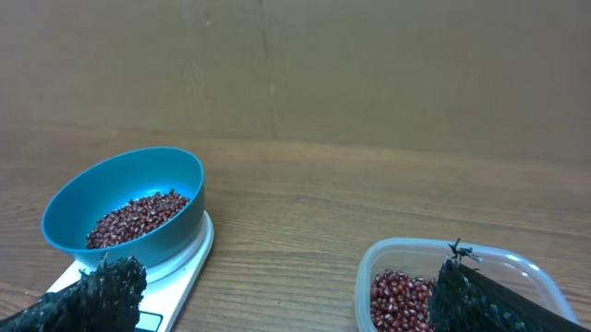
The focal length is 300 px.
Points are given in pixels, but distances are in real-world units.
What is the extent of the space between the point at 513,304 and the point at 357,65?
1.487 ft

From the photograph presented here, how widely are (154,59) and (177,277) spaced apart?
41.5cm

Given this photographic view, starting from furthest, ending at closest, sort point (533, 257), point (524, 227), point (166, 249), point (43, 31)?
point (43, 31), point (524, 227), point (533, 257), point (166, 249)

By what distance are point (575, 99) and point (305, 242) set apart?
1.443 ft

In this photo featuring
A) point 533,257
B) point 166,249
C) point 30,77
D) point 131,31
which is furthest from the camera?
point 30,77

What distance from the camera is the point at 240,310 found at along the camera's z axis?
319 mm

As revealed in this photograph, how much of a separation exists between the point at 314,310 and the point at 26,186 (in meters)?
0.544

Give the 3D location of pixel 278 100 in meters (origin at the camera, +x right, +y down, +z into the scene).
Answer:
(-0.027, -0.116, 0.546)

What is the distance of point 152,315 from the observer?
29.7 cm

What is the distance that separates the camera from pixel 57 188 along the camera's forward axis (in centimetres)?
51.0

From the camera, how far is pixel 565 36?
1.278 feet

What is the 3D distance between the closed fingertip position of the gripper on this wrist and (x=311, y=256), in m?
0.287

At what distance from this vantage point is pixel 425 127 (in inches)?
20.03

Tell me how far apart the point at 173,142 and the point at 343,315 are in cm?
47.2

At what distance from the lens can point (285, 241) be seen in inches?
15.38

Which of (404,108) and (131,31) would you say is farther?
(131,31)

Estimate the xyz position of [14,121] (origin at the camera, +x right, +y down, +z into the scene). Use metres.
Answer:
(-0.708, -0.111, 0.755)

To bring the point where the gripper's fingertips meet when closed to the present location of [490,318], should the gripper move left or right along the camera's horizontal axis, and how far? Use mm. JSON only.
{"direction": "right", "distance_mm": 48}

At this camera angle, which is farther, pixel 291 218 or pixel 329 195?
pixel 329 195

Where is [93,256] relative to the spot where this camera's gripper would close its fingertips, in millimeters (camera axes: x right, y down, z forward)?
(-181, 49, 176)

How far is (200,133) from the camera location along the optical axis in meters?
0.634

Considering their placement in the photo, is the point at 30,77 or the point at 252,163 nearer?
the point at 252,163

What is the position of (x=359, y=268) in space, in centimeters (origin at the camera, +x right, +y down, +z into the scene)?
(6.1, 9.5, 27.2)

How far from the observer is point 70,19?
0.549 metres

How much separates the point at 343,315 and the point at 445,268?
24.9cm

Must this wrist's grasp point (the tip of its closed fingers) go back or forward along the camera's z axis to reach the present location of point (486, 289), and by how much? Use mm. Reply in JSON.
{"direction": "back", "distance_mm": 21}

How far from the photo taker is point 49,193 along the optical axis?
0.502 m
